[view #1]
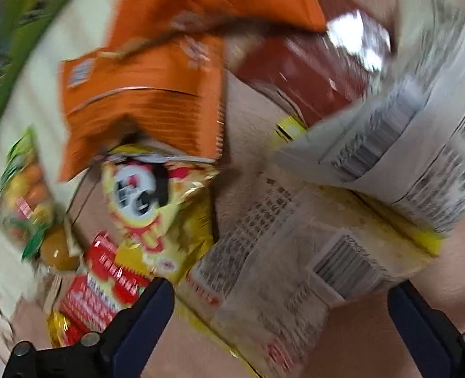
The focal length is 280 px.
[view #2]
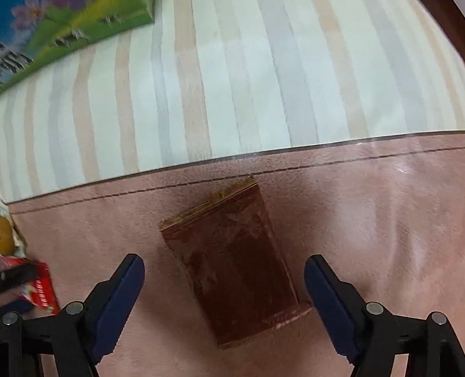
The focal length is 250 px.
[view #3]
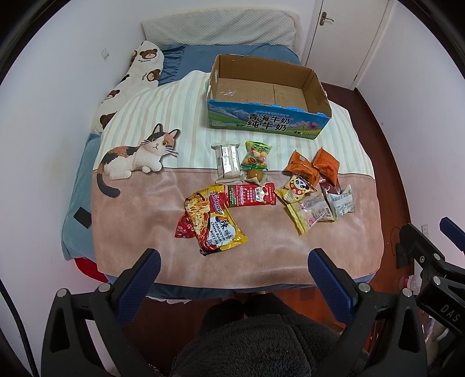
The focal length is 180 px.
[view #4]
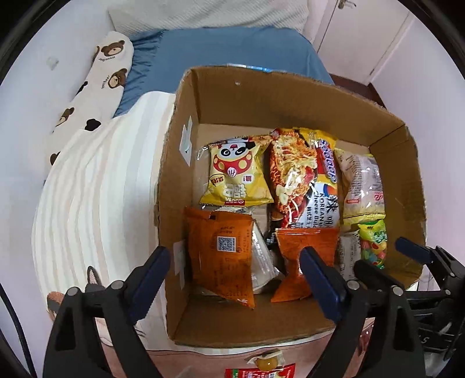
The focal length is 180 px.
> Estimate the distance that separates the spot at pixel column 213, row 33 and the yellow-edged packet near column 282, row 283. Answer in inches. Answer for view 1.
5 inches.
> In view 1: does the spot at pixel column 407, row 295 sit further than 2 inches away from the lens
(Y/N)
Y.
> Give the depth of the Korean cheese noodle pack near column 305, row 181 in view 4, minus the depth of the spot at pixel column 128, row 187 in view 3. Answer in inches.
-8 inches.
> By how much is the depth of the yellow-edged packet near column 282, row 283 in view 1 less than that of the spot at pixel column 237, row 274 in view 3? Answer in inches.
9 inches.
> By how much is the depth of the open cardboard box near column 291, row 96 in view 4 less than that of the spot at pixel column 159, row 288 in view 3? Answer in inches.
7 inches.
